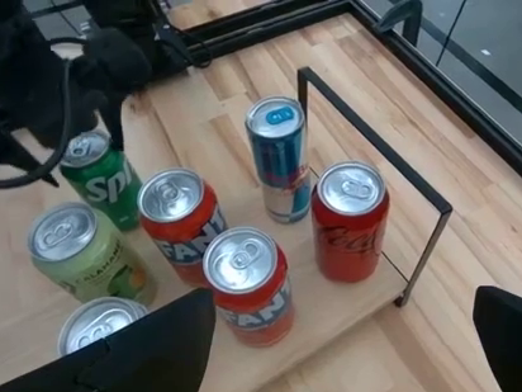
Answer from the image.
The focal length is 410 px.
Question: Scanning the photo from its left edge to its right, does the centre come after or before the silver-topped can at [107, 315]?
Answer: After

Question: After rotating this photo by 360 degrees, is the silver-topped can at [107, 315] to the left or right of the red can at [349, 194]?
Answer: Left

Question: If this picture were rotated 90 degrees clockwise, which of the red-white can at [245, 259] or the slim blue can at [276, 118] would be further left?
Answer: The red-white can

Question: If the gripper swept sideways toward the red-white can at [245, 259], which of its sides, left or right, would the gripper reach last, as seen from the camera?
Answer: Left

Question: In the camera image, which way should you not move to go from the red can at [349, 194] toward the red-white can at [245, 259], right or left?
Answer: Right

